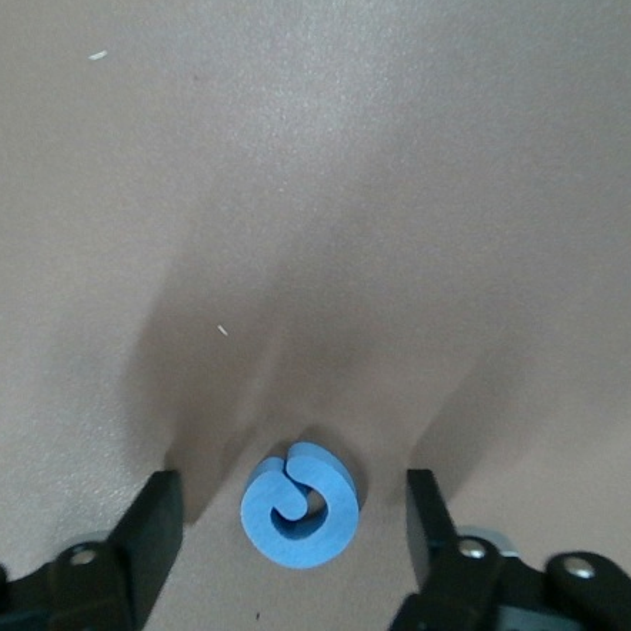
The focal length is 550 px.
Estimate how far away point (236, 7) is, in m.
0.139
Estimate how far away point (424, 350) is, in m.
0.151
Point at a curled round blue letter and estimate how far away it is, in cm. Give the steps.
Location: (299, 541)
Edges: (247, 534), (353, 481)
Size in pixels = √((353 − 247)² + (534 − 481)²) = 119 px
True size ≈ 3.2 cm
Depth = focal length × true size ÷ size in pixels = 550 × 3.2 ÷ 119 = 14.8 cm
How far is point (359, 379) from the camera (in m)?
0.152
